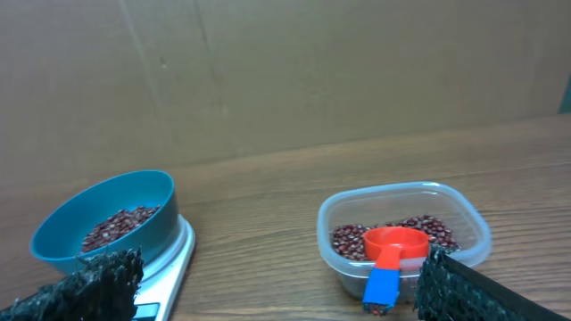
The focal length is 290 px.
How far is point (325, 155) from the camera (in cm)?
58.7
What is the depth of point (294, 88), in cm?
57.9
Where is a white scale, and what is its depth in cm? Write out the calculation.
Location: (165, 270)
Edge pixels: (148, 264), (183, 277)
Span in pixels = √((183 − 148)² + (277 − 264)²) = 37 px
True span ≈ 4.4 cm
Depth = focal length × true span / span in pixels = 290 × 4.4 / 37 = 34.5 cm
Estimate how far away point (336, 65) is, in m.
0.552
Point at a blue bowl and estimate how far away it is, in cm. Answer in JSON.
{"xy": [144, 187], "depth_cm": 43.6}
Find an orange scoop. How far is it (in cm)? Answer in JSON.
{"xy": [401, 237], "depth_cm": 30.4}
